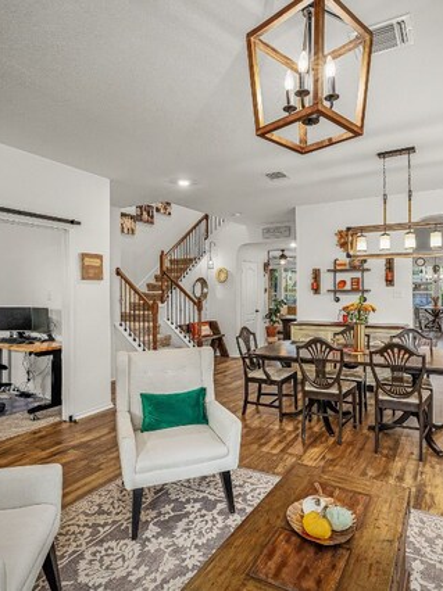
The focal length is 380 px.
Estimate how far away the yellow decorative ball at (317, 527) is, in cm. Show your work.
Edge pixels: (302, 525), (330, 525)
Real size ~ 11.2 cm
Size in the image = 330 - 302 = 28 px
Depth = focal length * real size / size in the image = 380 * 11.2 / 28 = 152.0 cm
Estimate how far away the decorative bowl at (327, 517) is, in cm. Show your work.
Edge pixels: (296, 501), (346, 542)
Real size ~ 26.6 cm
Size in the image = sqrt((346 - 296)**2 + (542 - 501)**2) = 65 px
Depth = focal length * real size / size in the image = 380 * 26.6 / 65 = 155.5 cm
